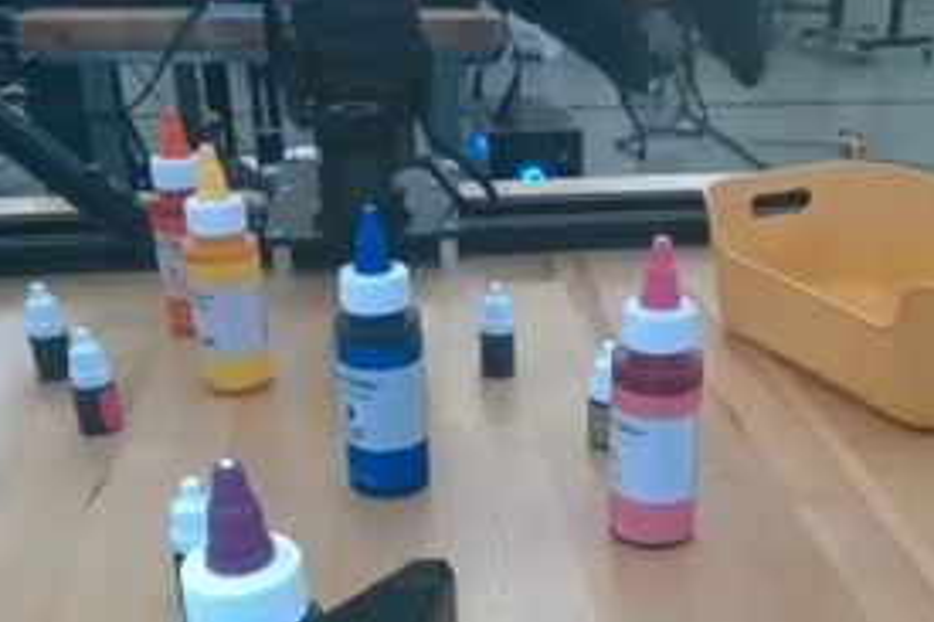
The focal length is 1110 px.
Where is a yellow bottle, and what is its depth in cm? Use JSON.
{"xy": [219, 226], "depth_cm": 50.1}
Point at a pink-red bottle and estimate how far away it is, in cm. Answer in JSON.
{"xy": [657, 358], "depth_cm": 39.6}
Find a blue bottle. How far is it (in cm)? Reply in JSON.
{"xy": [375, 324], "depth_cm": 42.3}
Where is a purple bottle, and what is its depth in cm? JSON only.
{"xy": [249, 599], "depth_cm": 24.3}
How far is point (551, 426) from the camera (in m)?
0.51
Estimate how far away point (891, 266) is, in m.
0.67
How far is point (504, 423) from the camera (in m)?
0.52
